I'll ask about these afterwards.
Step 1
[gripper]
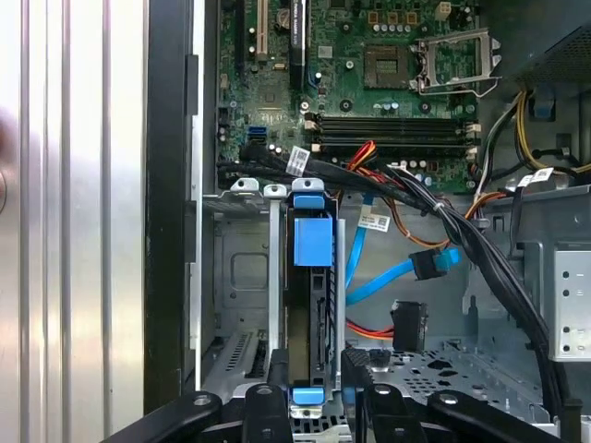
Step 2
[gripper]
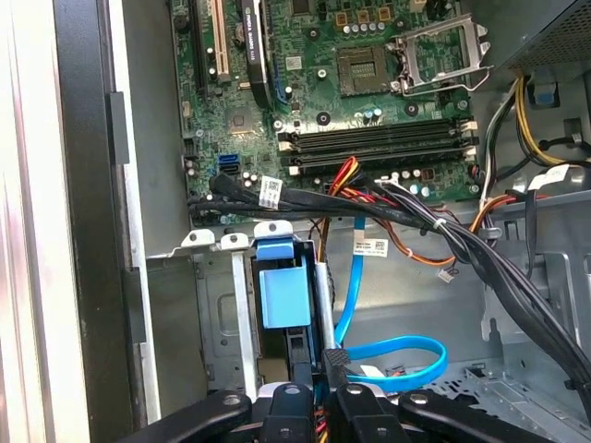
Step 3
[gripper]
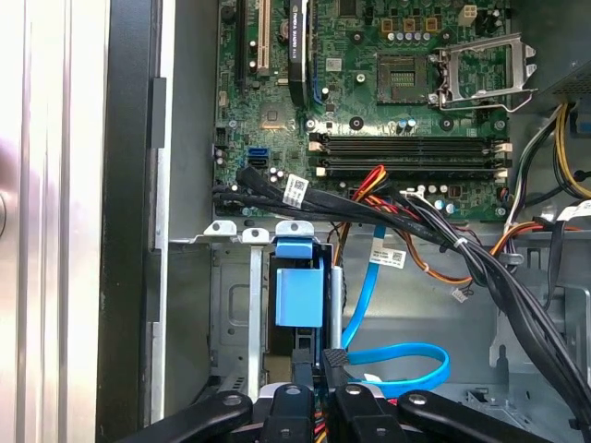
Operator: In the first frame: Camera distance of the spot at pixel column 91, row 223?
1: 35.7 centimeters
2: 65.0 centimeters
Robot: 1
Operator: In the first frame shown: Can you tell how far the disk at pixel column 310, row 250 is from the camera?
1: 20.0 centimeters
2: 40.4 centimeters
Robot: 1
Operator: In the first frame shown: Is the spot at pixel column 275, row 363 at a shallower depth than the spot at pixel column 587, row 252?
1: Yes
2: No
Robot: 1
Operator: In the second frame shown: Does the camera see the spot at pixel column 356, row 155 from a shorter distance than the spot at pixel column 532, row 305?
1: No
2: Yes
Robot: 1
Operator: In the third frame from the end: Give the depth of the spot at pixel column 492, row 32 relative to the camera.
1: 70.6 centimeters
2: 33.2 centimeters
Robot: 2
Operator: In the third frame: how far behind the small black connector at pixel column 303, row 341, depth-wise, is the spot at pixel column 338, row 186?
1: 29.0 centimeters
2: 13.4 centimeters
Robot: 2
